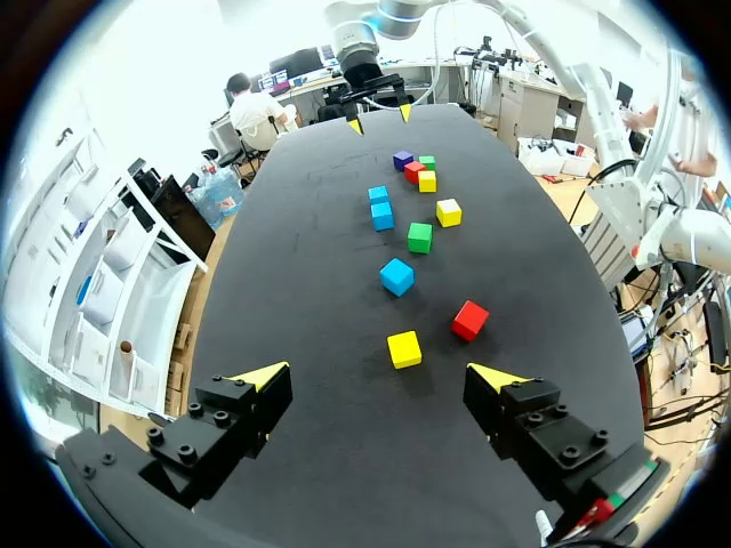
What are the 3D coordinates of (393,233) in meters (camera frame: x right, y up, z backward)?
(0.026, 0.072, -0.372)

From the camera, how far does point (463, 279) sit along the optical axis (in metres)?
0.308

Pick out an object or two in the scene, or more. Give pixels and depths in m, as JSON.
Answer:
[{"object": "yellow cube", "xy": [402, 348], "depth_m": 0.243}, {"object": "red cube", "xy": [468, 321], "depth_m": 0.246}]

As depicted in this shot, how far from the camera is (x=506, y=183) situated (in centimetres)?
40.7

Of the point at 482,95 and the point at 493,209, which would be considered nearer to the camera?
the point at 493,209

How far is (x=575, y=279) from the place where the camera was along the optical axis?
273 millimetres

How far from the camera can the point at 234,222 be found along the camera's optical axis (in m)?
0.478

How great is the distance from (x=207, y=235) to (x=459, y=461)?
2.154m

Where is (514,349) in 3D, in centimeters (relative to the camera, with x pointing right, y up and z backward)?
(16.4, -8.3, -24.4)

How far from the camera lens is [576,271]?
0.916 feet

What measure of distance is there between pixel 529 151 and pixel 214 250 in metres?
2.696

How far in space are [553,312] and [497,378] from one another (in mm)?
245

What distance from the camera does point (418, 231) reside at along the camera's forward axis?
1.075 feet

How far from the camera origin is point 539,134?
1476 millimetres

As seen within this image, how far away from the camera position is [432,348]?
0.266 metres

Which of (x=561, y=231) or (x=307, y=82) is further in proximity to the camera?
(x=307, y=82)

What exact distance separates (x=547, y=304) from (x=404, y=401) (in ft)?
0.737

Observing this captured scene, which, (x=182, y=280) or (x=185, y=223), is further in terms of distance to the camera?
(x=185, y=223)
